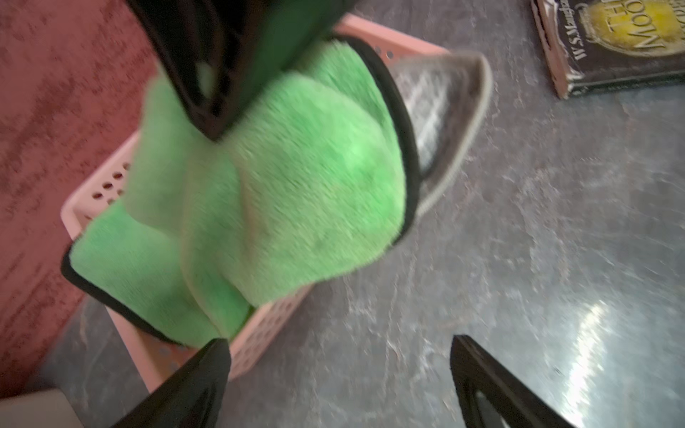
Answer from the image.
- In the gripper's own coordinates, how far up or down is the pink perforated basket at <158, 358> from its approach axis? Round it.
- 9 cm down
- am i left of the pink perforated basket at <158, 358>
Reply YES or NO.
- NO
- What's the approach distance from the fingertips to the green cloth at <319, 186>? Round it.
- roughly 3 cm
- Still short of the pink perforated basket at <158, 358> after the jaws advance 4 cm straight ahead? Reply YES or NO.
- YES
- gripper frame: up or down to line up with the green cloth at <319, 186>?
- up
